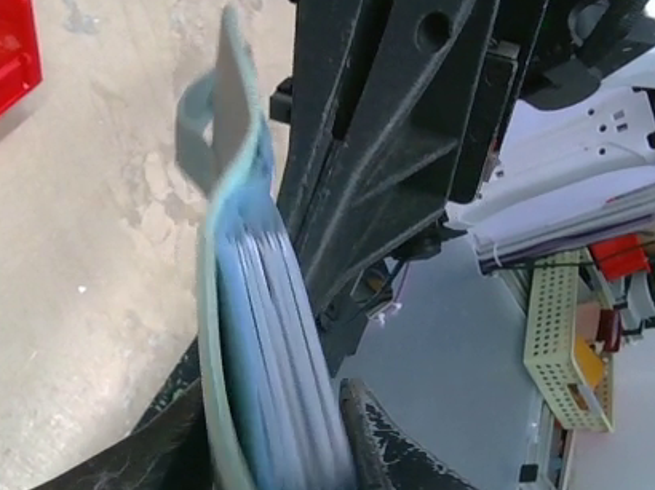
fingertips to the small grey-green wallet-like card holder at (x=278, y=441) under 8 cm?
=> yes
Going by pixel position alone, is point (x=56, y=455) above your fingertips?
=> no
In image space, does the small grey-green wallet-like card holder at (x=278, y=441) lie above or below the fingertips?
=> below
